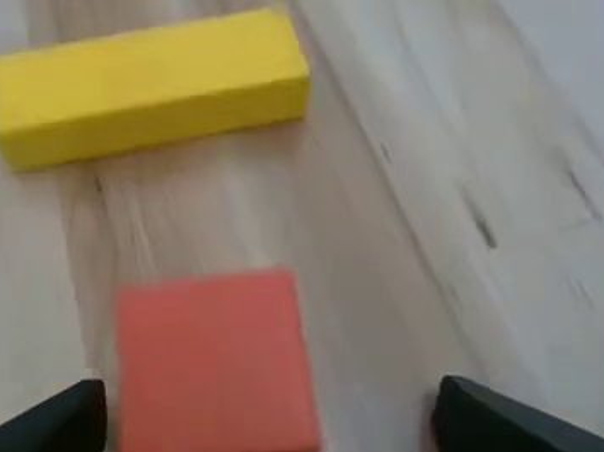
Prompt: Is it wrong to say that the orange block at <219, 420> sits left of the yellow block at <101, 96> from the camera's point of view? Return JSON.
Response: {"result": "yes"}

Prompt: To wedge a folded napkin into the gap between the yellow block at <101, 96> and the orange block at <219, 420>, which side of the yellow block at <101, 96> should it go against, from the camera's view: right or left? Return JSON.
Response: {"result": "right"}

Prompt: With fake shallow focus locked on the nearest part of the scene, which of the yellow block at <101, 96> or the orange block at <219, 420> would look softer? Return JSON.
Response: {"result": "the yellow block"}

